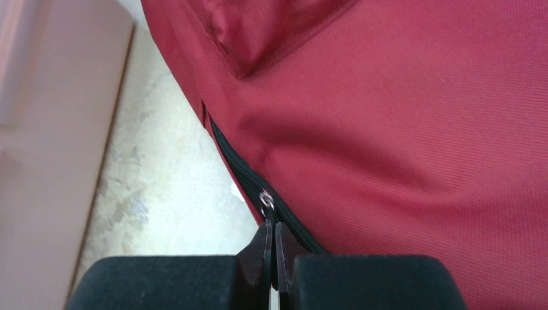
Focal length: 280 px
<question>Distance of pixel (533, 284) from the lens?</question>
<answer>3.9 inches.</answer>
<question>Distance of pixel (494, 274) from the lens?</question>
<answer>4.1 inches.</answer>
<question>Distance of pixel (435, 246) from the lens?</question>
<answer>4.4 inches.</answer>
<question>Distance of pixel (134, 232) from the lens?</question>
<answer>10.5 inches.</answer>
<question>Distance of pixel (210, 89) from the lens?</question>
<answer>6.6 inches.</answer>
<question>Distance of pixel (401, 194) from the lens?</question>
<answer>4.8 inches.</answer>
